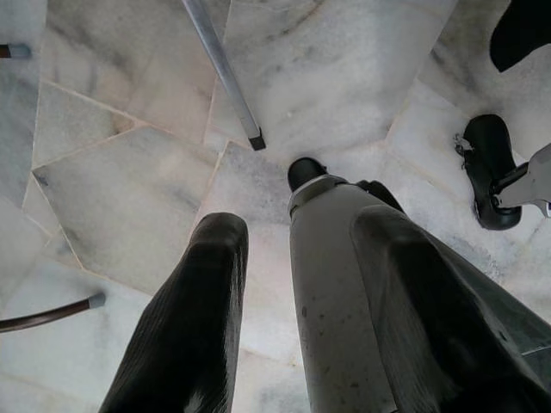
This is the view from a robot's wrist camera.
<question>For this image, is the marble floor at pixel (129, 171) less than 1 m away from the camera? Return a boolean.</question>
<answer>True</answer>
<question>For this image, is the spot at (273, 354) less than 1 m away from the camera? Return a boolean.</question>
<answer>True</answer>
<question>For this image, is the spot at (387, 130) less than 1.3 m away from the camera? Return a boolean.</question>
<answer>True</answer>
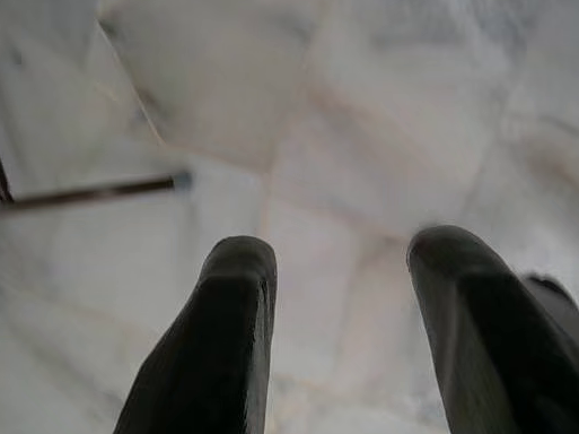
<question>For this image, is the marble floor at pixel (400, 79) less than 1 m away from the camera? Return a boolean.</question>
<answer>True</answer>
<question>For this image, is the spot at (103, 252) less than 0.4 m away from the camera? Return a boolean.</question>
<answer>False</answer>
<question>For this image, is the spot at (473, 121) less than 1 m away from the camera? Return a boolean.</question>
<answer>True</answer>
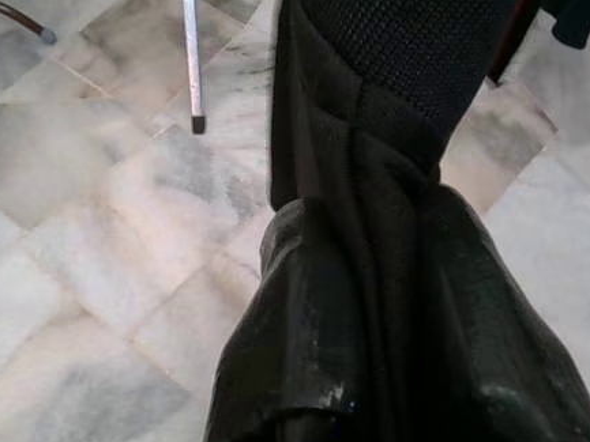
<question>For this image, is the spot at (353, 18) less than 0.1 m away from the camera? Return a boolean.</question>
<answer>True</answer>
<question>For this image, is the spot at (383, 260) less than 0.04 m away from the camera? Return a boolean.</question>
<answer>False</answer>
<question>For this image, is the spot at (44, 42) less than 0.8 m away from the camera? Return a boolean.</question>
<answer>False</answer>
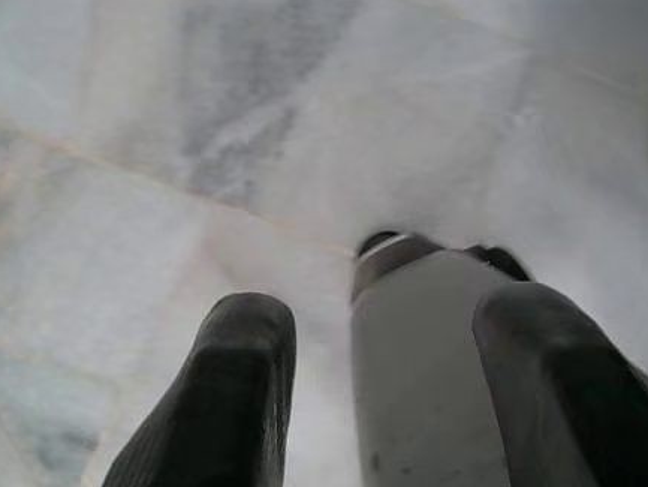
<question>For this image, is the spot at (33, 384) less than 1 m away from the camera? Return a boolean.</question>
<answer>True</answer>
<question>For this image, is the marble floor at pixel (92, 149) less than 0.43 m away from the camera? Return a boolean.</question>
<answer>False</answer>
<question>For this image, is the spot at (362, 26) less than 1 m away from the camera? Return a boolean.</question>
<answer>True</answer>
